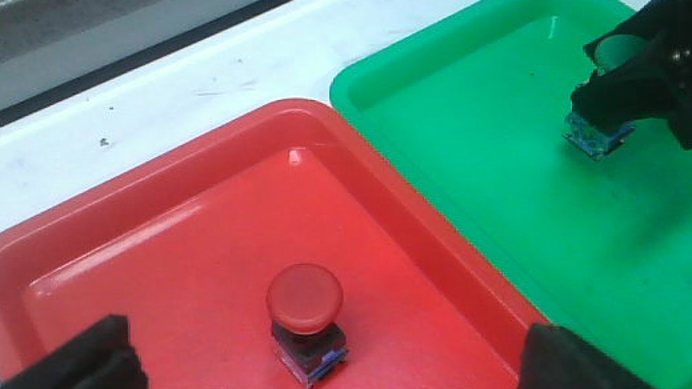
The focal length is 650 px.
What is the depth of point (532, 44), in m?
0.549
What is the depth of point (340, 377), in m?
0.374
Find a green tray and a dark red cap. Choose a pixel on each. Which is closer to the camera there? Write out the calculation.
Green tray: pixel (635, 247), depth ~ 42.5 cm
Dark red cap: pixel (306, 293), depth ~ 31.8 cm
Depths: 31.8 < 42.5
Answer: dark red cap
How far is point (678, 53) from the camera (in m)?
0.339
